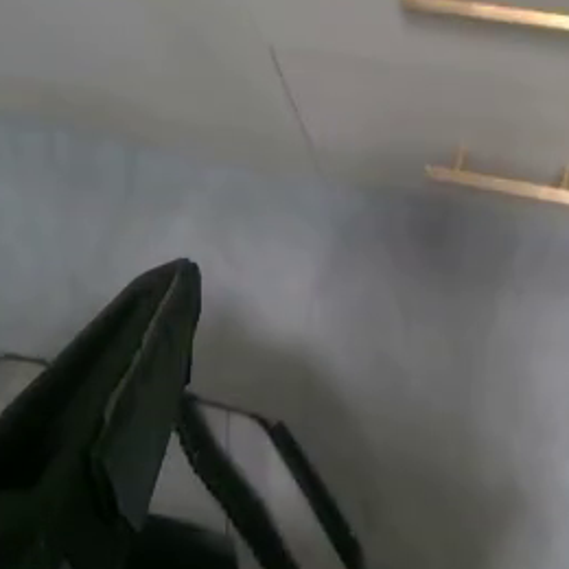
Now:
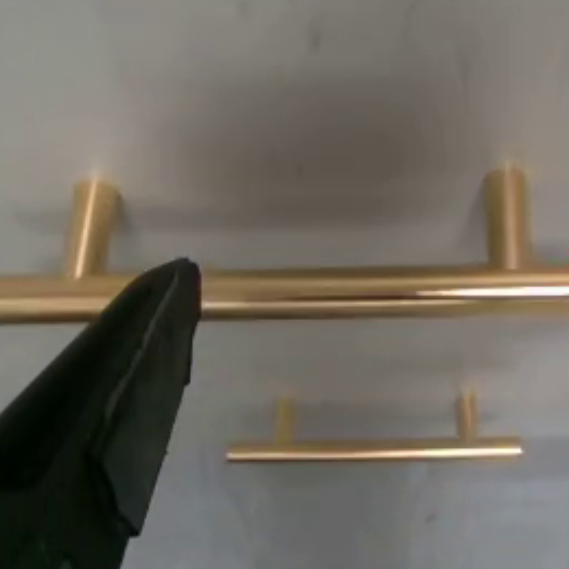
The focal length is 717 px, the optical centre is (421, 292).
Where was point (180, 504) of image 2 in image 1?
[359, 206]
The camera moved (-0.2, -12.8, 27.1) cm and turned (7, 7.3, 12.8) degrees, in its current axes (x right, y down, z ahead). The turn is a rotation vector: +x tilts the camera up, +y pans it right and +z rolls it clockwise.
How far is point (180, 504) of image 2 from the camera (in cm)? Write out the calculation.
Match in image 1: (359, 206)
Lens distortion: small
Corrected for the turn = (359, 206) rotated by (-7, -7.3, -12.8) degrees = (259, 319)
Shift in y = 319 - 504 = -185 px
Pixels from centre = 319 - 292 = 27 px
Depth = (focal length * move down - pixels from centre * move ahead) / shift = (717 * (-12.8) - 27 * 27.1) / (-185) = (-9177.6 - 731.7) / (-185) = -9909.3 / (-185) = 53.6 cm
